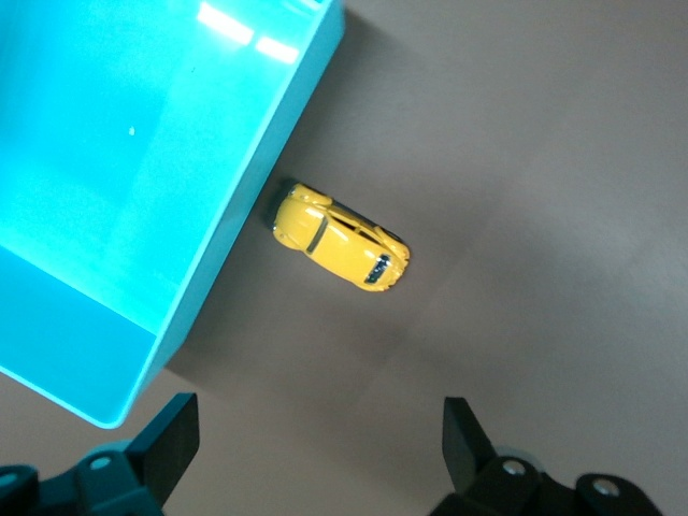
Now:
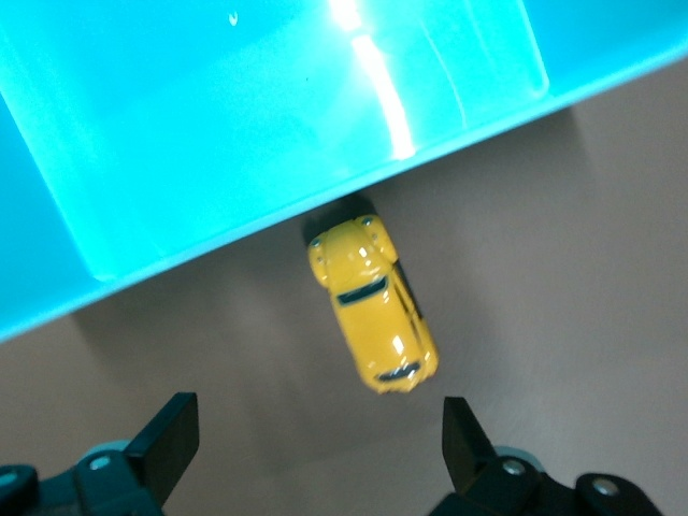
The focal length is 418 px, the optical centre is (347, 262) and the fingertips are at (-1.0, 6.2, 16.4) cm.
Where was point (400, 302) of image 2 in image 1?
[344, 226]
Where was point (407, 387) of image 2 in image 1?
[396, 273]
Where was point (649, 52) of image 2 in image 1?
out of view
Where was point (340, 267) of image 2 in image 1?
[296, 231]
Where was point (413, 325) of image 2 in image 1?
[365, 234]
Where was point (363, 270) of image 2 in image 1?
[312, 223]
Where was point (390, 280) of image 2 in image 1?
[328, 217]
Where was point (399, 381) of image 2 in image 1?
[384, 272]
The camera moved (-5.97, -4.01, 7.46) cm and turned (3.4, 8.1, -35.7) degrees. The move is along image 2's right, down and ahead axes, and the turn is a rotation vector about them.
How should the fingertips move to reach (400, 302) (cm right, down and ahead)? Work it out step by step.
Match in image 1: (344, 226)
Lens distortion: small
Corrected for the turn = (344, 226) rotated by (-3.4, -8.1, 35.7) degrees = (303, 236)
Parallax in x = 303 - 400 = -97 px
Pixels from centre = 303 - 347 = -44 px
Depth = (focal length × move right - pixels from centre × move ahead) / parallax = (418 × (-5.97) - (-44) × 7.46) / (-97) = (-2495.46 - (-328.24)) / (-97) = -2167.22 / (-97) = 22.3 cm
Right of the camera = (x - centre x) × depth / focal length = (400 - 347) × 22.3 / 418 = 2.8 cm
Down from the camera = (y - centre y) × depth / focal length = (302 - 262) × 22.3 / 418 = 2.1 cm
From the fingertips = (right, down, depth) - fingertips = (2.8, 2.1, 22.3) - (-1.0, 6.2, 16.4) = (3.8, -4.1, 5.9) cm
Is that point where the fingertips would close? no
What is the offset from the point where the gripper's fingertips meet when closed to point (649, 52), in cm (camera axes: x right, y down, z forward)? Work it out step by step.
Match in image 1: out of view, so can't triangulate
Depth ≈ 14.9 cm
Right of the camera ≈ 10.9 cm
Down from the camera ≈ -7.6 cm
From the fingertips = (right, down, depth) - fingertips = (10.9, -7.6, 14.9) - (-1.0, 6.2, 16.4) = (11.9, -13.8, -1.5) cm
Is that point where the fingertips would close? no
